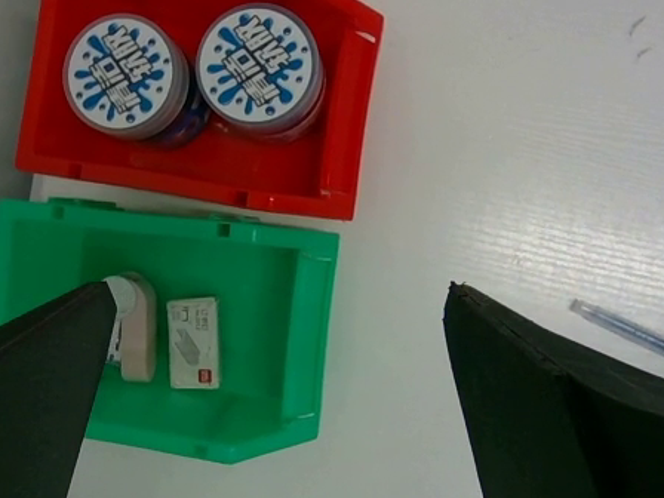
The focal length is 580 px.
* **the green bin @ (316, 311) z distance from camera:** 0.325 m
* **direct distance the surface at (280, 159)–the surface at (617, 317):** 0.222 m
